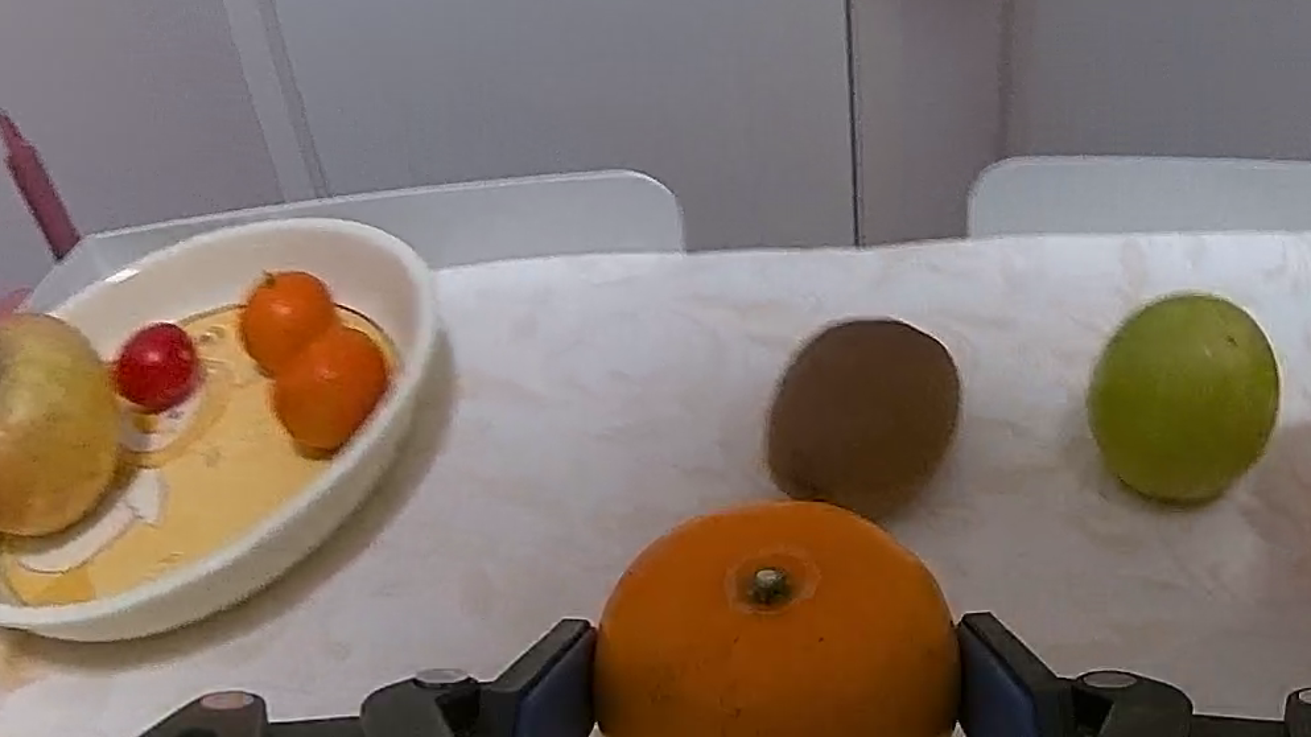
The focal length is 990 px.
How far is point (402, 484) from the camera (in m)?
0.281
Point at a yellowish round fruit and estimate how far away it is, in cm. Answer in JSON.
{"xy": [15, 425], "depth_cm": 22.6}
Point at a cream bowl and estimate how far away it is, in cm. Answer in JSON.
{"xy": [404, 307], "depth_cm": 31.3}
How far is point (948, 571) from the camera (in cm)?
24.5
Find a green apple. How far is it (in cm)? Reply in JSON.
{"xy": [1180, 399], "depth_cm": 23.3}
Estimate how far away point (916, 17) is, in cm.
113.9
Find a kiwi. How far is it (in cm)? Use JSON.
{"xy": [864, 412], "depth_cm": 24.9}
